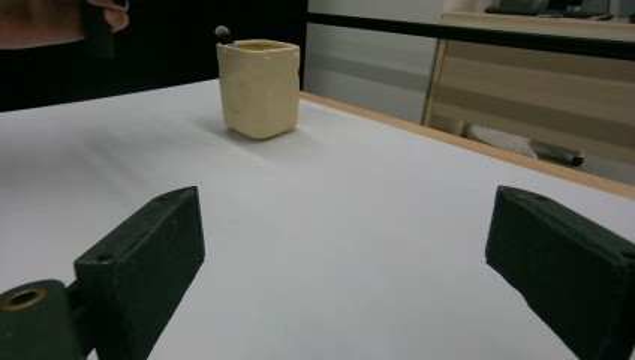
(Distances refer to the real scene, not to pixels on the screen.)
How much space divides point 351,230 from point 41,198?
10.81 inches

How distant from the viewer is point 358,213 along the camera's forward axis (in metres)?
0.290

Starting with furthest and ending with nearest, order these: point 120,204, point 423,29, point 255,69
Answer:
point 423,29
point 255,69
point 120,204

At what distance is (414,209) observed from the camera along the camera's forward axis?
0.300 metres

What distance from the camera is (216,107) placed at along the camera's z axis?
0.530 metres

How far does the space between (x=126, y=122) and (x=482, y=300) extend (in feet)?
1.556

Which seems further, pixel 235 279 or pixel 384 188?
pixel 384 188

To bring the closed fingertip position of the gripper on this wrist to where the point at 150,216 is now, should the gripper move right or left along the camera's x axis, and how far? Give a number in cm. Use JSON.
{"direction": "left", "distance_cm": 4.8}

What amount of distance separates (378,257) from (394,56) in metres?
1.451

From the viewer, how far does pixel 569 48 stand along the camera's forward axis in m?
0.866

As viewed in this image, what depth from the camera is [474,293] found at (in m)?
0.216

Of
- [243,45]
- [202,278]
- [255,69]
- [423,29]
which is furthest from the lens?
[423,29]

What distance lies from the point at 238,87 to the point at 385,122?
0.260 meters

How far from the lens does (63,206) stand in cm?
27.8

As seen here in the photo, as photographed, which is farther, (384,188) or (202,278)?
(384,188)

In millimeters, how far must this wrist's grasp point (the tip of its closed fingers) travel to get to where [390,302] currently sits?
123

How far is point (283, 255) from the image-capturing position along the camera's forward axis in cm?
23.9

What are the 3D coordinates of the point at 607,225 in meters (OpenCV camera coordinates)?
(0.263, 0.040, 0.291)

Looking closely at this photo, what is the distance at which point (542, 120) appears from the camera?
1246mm

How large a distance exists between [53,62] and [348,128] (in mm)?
905

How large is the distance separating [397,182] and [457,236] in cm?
9.1

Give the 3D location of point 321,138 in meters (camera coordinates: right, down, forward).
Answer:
(0.007, -0.056, 0.434)

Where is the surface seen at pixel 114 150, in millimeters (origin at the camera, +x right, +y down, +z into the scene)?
(-234, -35, 375)

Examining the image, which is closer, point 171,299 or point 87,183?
point 171,299

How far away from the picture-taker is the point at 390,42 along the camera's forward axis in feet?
4.912

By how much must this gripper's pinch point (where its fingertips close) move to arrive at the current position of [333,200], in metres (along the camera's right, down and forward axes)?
(0.007, 0.010, 0.195)

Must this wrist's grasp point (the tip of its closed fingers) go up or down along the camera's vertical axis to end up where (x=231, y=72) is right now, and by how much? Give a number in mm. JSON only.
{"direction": "up", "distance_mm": 137}
